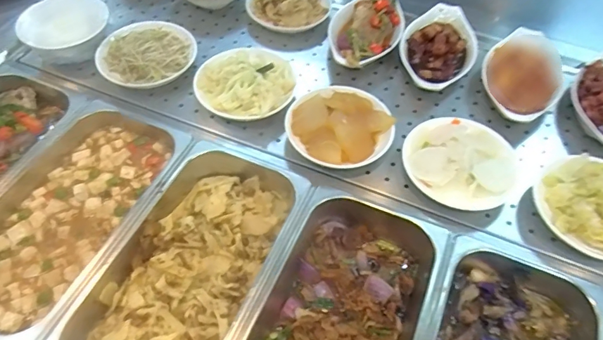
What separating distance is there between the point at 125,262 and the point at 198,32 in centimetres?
42.6

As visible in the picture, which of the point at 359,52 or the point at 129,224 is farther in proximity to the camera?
the point at 359,52

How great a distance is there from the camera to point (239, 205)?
0.597m

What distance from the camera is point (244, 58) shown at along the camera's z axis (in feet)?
2.172

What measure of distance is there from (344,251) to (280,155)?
16.3cm

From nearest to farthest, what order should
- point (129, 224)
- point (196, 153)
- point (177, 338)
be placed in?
1. point (177, 338)
2. point (129, 224)
3. point (196, 153)

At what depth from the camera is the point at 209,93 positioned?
64.8 centimetres

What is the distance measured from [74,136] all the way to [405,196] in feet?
1.528

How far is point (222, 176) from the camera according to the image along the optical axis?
622mm

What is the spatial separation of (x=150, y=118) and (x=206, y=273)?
0.257 meters

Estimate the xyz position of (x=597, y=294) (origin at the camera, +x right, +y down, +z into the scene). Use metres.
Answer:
(0.323, 0.135, 0.497)

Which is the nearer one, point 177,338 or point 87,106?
point 177,338

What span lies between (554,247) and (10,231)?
2.157 ft

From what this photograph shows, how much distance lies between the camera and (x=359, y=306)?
1.734 ft

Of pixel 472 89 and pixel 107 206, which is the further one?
pixel 472 89

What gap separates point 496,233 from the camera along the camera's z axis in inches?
21.86

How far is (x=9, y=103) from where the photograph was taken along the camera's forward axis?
0.665 m

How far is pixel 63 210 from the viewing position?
0.580 m

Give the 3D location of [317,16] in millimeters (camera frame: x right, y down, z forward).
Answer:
(27, -264, 781)

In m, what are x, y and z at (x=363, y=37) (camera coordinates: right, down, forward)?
(0.098, -0.209, 0.716)

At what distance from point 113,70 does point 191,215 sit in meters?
0.267

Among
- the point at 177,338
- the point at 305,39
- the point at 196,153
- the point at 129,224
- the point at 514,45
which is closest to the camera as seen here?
the point at 177,338

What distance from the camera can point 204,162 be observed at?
616 mm
